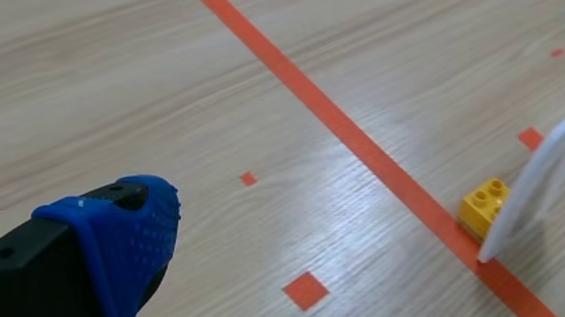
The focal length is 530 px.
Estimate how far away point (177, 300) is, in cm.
30.1
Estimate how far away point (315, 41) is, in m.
0.45
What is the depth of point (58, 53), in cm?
41.4
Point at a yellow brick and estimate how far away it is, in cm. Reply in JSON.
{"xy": [485, 204], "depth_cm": 34.1}
